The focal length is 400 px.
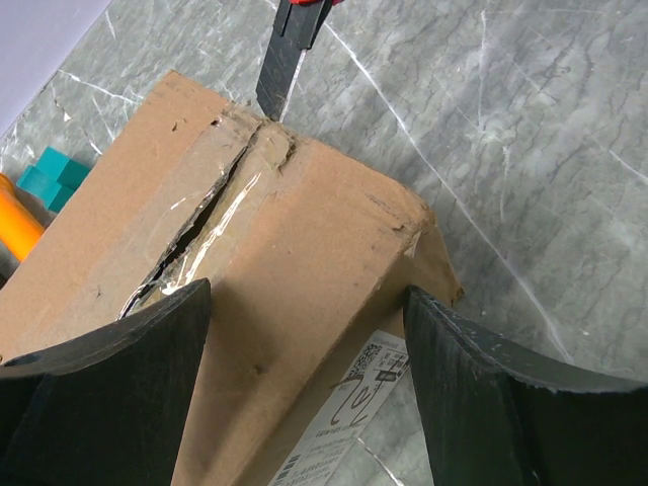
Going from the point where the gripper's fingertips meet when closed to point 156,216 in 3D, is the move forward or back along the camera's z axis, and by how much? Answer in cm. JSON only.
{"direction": "forward", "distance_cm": 2.1}

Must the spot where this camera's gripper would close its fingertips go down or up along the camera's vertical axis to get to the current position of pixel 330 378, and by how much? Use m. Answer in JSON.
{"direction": "down", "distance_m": 0.027}

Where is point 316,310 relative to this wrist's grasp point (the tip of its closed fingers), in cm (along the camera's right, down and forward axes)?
(0.4, 0.3, -2.1)

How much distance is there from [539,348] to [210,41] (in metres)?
0.374

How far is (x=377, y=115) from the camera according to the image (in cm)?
26.9

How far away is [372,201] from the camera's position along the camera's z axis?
0.440ft

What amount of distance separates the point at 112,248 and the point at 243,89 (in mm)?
209

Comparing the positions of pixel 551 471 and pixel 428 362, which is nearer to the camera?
pixel 551 471

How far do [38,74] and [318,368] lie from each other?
1.902ft

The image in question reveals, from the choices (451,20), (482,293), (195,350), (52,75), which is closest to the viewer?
(195,350)

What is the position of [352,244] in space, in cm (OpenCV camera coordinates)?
(1.0, 0.0, 13.1)

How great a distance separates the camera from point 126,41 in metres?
0.442

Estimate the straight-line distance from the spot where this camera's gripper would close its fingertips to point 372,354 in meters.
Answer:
0.035

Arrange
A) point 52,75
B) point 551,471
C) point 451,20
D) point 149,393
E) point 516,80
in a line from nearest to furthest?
point 551,471
point 149,393
point 516,80
point 451,20
point 52,75

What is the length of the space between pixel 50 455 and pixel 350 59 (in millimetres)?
296

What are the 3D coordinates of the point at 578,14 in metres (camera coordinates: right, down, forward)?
(0.153, -0.138, 0.234)

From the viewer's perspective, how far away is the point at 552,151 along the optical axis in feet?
0.702

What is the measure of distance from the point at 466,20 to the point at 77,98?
1.363 ft

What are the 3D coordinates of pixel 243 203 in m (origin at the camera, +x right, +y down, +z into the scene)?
(-0.031, -0.017, 0.155)

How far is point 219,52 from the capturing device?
14.33 inches

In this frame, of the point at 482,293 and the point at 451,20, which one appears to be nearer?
the point at 482,293

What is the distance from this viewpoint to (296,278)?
0.135 metres

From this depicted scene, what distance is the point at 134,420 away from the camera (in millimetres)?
89

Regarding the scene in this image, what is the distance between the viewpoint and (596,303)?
18.4 centimetres

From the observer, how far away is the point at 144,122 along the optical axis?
19.7cm

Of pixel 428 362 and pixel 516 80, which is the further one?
pixel 516 80

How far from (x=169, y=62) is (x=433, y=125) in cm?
28.6
